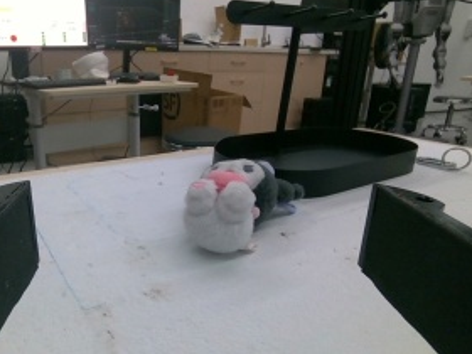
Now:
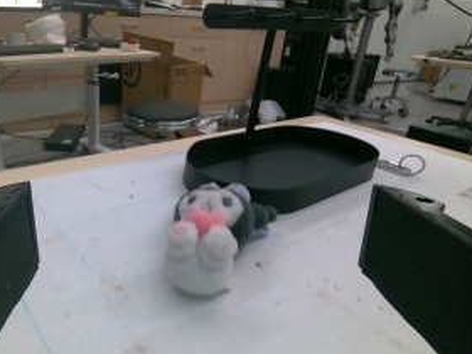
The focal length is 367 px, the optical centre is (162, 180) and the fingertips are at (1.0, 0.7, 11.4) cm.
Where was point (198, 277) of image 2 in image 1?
[217, 231]
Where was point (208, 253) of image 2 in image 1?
[225, 205]
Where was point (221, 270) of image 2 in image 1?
[240, 223]
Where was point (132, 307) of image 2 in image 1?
[153, 261]
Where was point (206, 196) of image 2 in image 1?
[228, 164]
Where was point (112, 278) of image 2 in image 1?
[135, 241]
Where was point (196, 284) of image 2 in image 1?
[215, 237]
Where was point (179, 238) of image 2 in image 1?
[198, 191]
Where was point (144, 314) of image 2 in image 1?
[164, 267]
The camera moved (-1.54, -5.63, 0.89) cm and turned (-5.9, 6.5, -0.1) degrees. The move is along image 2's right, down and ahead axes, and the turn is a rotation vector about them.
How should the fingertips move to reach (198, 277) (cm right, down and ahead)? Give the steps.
Match in image 1: (217, 231)
Lens distortion: small
Without the rotation = (217, 231) rotated by (5.9, -6.5, 0.1) degrees = (175, 193)
Shift in y = 193 - 277 = -84 px
Pixels from centre = 193 - 180 = 13 px
Depth = (focal length · move down - pixels from centre · move ahead) / shift = (367 · (-5.63) - 13 · 0.89) / (-84) = (-2066.21 - 11.57) / (-84) = -2077.78 / (-84) = 24.7 cm
Right of the camera = (x - centre x) · depth / focal length = (198 - 162) · 24.7 / 367 = 2.4 cm
Down from the camera = (y - centre y) · depth / focal length = (277 - 180) · 24.7 / 367 = 6.5 cm
Offset = (right, down, depth) - fingertips = (2.4, 6.5, 24.7) - (1.0, 0.7, 11.4) = (1.4, 5.8, 13.3) cm
Is that point where the fingertips would close? no
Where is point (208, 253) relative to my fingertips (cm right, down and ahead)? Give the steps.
Match in image 1: (225, 205)
Lens distortion: small
Without the rotation = (225, 205) rotated by (5.9, -6.5, 0.1) degrees = (183, 167)
Shift in y = 167 - 253 = -86 px
Pixels from centre = 167 - 180 = -13 px
Depth = (focal length · move down - pixels from centre · move ahead) / shift = (367 · (-5.63) - (-13) · 0.89) / (-86) = (-2066.21 - (-11.57)) / (-86) = -2054.64 / (-86) = 23.9 cm
Right of the camera = (x - centre x) · depth / focal length = (208 - 162) · 23.9 / 367 = 3.0 cm
Down from the camera = (y - centre y) · depth / focal length = (253 - 180) · 23.9 / 367 = 4.8 cm
Offset = (right, down, depth) - fingertips = (3.0, 4.8, 23.9) - (1.0, 0.7, 11.4) = (2.0, 4.1, 12.5) cm
Is that point where the fingertips would close? no
